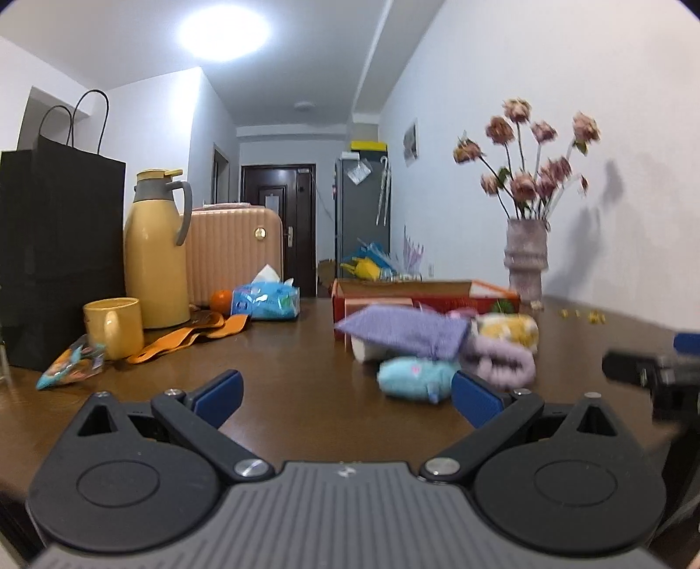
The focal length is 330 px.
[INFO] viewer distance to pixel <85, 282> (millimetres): 392
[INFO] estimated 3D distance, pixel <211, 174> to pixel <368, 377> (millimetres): 3681
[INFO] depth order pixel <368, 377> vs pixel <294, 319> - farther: pixel <294, 319>
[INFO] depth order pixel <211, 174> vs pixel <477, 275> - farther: pixel <211, 174>
